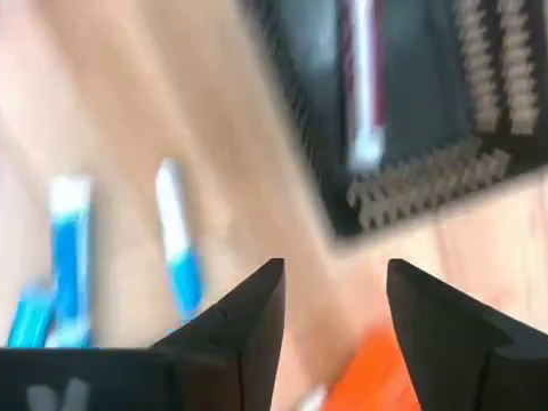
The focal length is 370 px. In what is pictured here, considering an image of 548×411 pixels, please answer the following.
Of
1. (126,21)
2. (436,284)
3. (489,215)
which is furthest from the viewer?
(489,215)

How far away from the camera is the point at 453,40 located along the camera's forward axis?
0.191 m

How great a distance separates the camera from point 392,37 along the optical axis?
0.187 m

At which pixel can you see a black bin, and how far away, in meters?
(436, 103), 0.200 meters

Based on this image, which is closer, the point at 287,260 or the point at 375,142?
the point at 375,142

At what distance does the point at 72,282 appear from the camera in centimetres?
21.2

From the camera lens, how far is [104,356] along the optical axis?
3.6cm

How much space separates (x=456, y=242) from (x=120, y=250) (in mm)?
207

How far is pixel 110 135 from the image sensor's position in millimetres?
206

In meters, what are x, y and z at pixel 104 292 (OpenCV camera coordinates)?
(-0.103, 0.054, 0.234)

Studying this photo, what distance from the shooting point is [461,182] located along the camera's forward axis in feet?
0.644

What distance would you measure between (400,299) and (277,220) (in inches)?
5.31

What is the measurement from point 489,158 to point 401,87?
63 millimetres

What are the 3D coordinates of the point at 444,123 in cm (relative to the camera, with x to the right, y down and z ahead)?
(9.7, -4.6, 20.3)

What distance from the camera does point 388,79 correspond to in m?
0.193

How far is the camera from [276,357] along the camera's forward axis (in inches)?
3.53

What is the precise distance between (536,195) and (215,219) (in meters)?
0.200

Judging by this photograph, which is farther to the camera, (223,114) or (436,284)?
(223,114)
